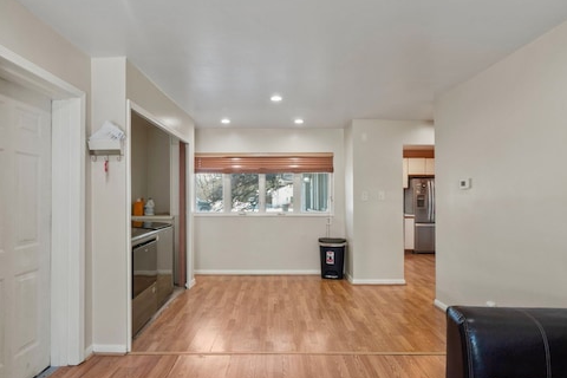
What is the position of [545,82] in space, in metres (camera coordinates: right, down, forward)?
(1.80, -0.73, 2.22)

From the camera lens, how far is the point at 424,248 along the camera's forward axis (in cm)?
716

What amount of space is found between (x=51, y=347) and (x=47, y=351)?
0.11ft

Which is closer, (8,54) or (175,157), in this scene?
(8,54)

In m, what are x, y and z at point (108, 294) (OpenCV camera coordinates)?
(-1.41, 0.85, 2.46)

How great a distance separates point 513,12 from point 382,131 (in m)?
2.61

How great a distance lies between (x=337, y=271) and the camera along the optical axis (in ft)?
15.6

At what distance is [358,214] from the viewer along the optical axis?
4.52 metres

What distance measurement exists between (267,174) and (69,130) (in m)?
3.14

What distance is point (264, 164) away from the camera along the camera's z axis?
199 inches

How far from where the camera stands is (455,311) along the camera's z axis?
1.48 m

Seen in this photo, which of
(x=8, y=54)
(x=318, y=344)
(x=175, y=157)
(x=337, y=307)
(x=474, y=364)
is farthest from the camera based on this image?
(x=175, y=157)

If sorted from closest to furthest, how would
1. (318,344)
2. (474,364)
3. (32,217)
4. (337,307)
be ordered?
1. (474,364)
2. (32,217)
3. (318,344)
4. (337,307)

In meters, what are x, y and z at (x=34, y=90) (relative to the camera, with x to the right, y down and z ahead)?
(-1.69, -0.67, 2.13)

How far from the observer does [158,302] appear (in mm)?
3392

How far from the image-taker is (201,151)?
5.07 m

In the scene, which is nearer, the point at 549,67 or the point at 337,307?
the point at 549,67

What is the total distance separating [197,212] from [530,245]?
167 inches

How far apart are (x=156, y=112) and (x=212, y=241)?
248 cm

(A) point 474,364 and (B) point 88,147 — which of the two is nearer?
(A) point 474,364

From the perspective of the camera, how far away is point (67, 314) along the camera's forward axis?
2.27 meters

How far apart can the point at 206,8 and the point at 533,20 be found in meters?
2.06

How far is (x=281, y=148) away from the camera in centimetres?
512
